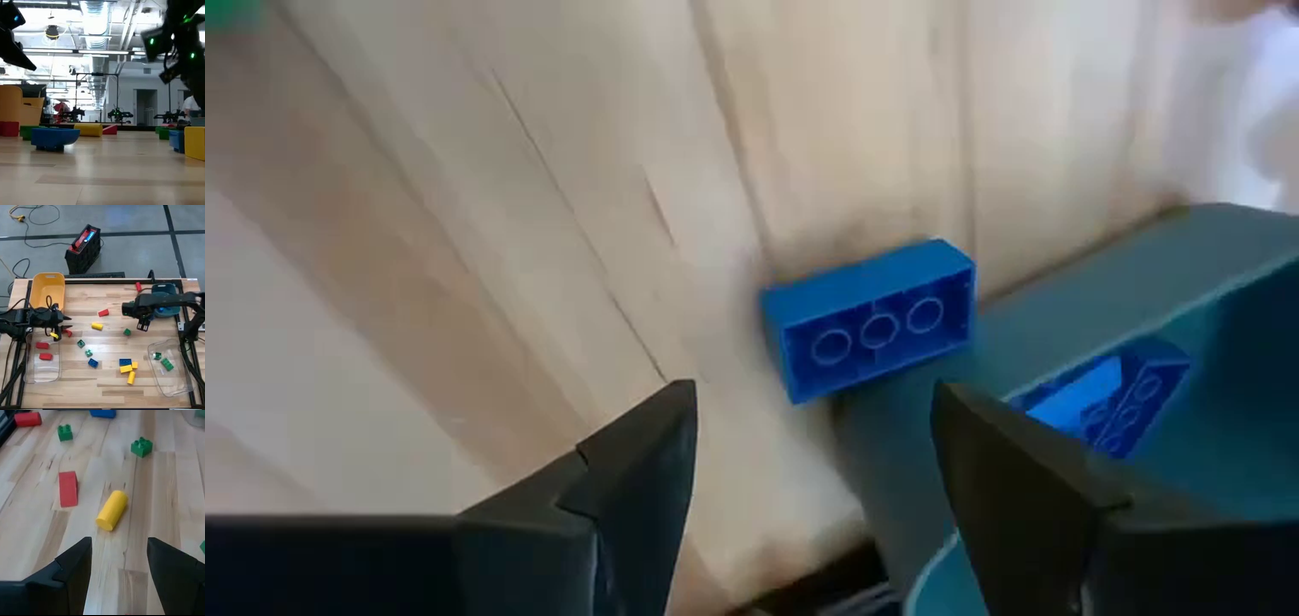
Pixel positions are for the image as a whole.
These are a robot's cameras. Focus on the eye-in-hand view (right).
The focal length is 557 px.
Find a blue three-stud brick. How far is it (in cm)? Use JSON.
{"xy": [869, 320], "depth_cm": 16.6}
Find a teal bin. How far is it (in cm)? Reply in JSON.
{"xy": [1130, 293], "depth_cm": 17.6}
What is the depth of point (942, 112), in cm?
16.1
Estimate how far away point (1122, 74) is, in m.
0.173
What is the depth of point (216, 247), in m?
0.125
